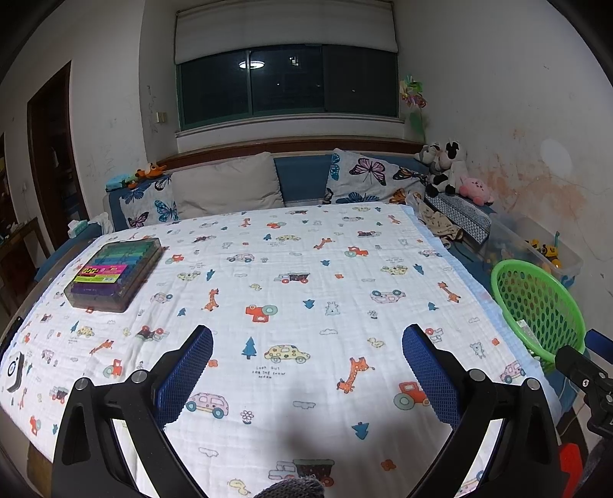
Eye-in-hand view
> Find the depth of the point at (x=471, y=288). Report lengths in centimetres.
32.5 cm
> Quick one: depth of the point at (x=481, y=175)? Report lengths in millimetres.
1023 mm
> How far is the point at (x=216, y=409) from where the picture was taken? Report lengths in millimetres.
194 mm
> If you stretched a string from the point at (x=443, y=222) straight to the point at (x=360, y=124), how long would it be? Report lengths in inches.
49.0 in
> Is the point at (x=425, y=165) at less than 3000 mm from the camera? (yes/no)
Yes
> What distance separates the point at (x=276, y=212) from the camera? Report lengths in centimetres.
62.5 cm
